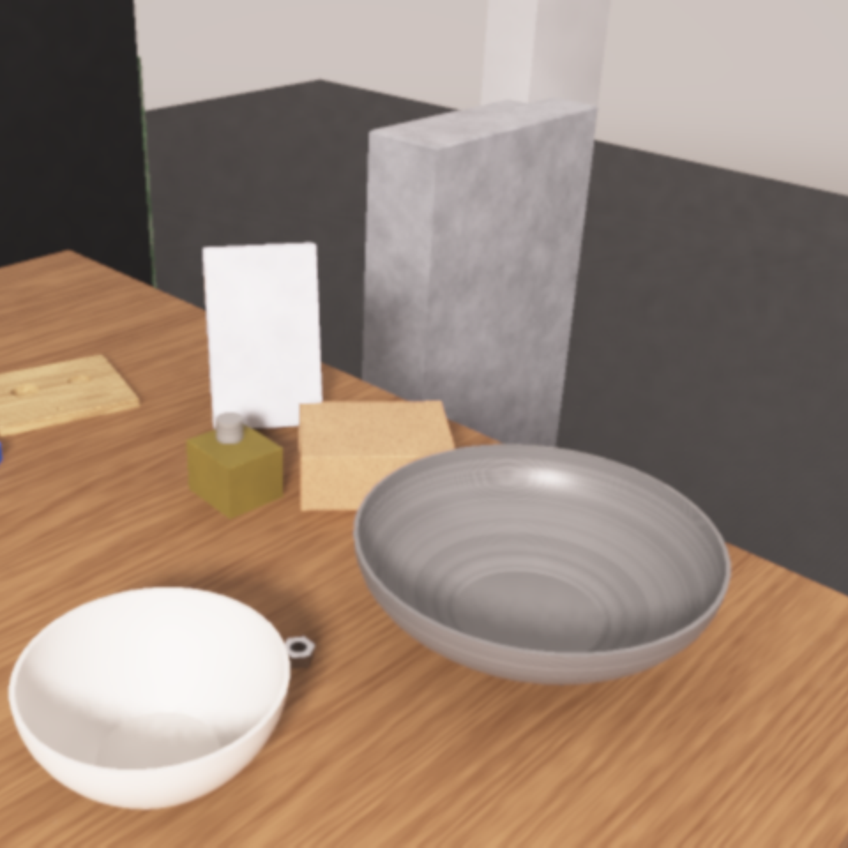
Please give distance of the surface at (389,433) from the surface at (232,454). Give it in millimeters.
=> 132 mm
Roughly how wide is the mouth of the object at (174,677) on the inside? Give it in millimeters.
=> 151 mm
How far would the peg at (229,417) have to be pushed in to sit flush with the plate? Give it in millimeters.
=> 18 mm
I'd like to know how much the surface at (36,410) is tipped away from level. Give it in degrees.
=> 2 deg
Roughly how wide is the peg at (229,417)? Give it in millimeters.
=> 22 mm
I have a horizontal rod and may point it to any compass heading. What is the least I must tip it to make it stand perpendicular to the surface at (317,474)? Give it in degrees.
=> 0 deg
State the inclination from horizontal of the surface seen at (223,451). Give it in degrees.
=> 3 deg
